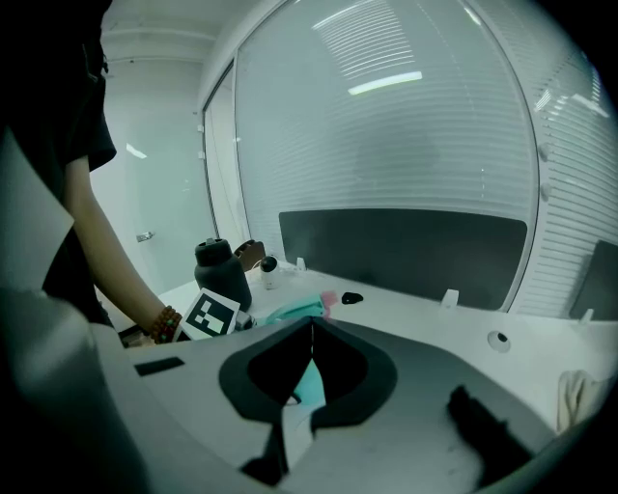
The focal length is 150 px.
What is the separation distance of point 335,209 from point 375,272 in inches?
8.82

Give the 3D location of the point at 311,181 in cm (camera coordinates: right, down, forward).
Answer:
(0.0, -23.4, 49.7)

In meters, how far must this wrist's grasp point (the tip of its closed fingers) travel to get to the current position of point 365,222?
0.342

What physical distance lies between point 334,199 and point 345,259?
0.656ft

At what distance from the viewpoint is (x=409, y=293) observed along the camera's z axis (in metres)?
0.358

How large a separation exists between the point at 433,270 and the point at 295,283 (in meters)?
0.430

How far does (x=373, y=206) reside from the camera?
390 millimetres

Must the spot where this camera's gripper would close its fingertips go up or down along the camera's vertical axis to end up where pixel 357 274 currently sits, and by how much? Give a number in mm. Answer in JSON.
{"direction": "down", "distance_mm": 36}

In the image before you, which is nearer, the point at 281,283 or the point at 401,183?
the point at 401,183

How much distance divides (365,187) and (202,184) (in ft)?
5.276

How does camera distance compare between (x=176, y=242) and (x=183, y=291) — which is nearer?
(x=183, y=291)

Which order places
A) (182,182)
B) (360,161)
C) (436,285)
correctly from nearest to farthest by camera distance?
(436,285), (360,161), (182,182)

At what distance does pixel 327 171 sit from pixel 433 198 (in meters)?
0.318

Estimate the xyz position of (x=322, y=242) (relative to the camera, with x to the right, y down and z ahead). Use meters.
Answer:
(0.038, -0.015, 0.508)

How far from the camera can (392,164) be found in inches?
12.54

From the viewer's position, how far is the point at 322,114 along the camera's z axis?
0.378 metres

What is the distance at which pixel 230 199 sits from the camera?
1.570 meters

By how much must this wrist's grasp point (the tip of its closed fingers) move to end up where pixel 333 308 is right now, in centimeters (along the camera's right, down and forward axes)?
(6.8, 11.5, 27.2)

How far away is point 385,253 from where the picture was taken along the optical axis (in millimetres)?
373

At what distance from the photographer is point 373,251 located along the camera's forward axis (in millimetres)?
397

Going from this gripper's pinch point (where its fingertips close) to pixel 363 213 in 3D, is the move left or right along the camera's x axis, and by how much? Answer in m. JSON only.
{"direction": "right", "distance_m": 0.150}

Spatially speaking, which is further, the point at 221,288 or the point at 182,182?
the point at 182,182

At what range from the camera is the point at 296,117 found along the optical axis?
1.425 ft

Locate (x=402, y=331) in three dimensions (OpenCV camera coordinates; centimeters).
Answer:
(20.5, 19.1, 27.0)

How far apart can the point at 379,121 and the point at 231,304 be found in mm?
521

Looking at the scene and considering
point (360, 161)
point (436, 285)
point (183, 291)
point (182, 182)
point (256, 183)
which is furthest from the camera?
point (182, 182)

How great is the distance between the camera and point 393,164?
0.317 m
